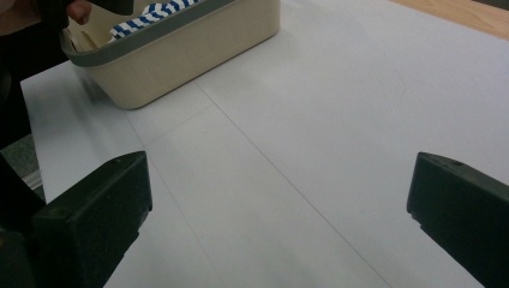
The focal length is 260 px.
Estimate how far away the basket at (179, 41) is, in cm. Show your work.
Actual size ≈ 24.0 cm
Edge pixels: (79, 66), (278, 22)
Size in pixels = √((278 − 79)² + (66 − 22)²) = 204 px
Depth = focal length × actual size ÷ size in pixels = 260 × 24.0 ÷ 204 = 30.6 cm
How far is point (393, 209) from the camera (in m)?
0.205
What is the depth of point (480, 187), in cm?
6.6
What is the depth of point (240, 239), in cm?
20.9
